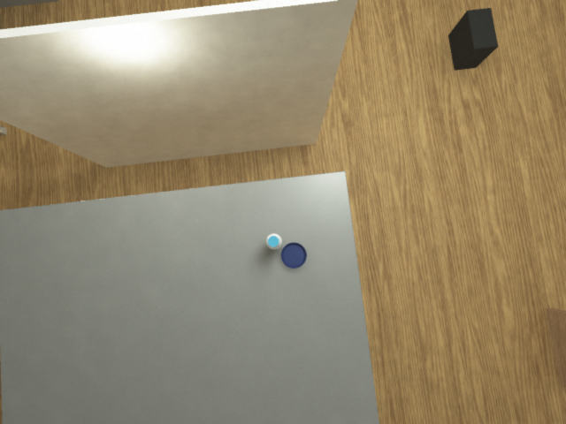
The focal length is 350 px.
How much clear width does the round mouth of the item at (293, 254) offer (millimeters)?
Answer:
about 76 mm
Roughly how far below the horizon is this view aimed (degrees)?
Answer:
about 84°
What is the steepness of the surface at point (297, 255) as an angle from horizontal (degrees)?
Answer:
about 0°
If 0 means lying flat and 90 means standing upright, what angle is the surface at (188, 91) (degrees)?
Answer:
about 90°
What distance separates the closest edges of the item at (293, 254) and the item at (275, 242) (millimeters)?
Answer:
about 9 mm
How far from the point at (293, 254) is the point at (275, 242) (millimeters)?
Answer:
about 146 mm
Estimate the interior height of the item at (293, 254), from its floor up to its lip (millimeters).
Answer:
about 11 mm
